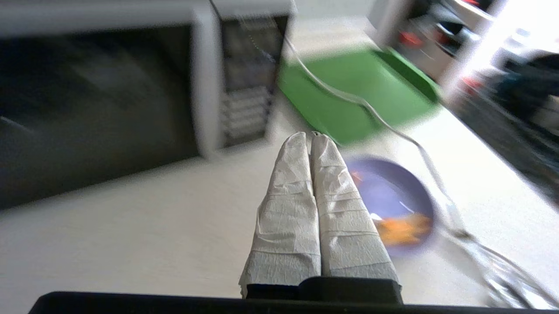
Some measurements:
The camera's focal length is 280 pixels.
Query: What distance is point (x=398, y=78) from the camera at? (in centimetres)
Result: 71.0
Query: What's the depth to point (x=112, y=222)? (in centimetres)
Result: 39.8
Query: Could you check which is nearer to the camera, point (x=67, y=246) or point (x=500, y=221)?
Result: point (x=67, y=246)
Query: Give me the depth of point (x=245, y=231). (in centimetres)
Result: 41.1
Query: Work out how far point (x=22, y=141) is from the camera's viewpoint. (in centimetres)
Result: 31.3
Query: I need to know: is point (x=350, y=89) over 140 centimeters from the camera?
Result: nope
